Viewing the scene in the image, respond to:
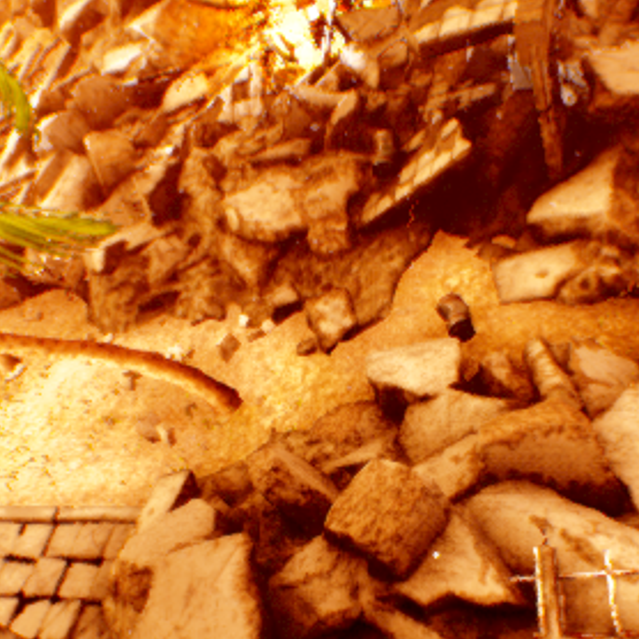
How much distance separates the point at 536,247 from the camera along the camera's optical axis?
49.7 feet

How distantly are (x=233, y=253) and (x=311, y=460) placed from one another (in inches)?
267

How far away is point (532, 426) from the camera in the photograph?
9583mm

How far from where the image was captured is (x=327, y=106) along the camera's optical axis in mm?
19157

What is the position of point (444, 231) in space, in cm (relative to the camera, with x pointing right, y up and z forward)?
(278, 181, 1681)

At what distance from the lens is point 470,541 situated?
8.70 meters

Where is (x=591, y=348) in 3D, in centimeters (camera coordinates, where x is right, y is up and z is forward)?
(468, -55, 1263)

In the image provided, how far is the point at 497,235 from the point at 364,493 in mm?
8433

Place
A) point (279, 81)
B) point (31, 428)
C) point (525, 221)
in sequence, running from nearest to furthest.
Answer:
point (525, 221) → point (31, 428) → point (279, 81)

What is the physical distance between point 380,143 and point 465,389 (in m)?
6.68

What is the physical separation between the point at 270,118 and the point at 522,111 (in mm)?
6565

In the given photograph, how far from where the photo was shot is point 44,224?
8.38m

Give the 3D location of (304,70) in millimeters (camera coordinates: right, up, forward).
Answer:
(-381, 6783, 22624)

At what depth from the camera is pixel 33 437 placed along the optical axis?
17442mm

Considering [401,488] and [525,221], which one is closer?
[401,488]

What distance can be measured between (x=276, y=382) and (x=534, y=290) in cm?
537

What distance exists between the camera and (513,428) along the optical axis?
9692 mm

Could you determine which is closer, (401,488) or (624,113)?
(401,488)

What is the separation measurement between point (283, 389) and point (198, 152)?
24.6 ft

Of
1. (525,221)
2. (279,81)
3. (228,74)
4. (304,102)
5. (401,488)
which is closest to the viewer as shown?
(401,488)

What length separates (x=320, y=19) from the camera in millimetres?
23682

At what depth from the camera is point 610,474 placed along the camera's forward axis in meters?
9.61

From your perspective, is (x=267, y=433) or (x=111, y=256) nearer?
(x=267, y=433)
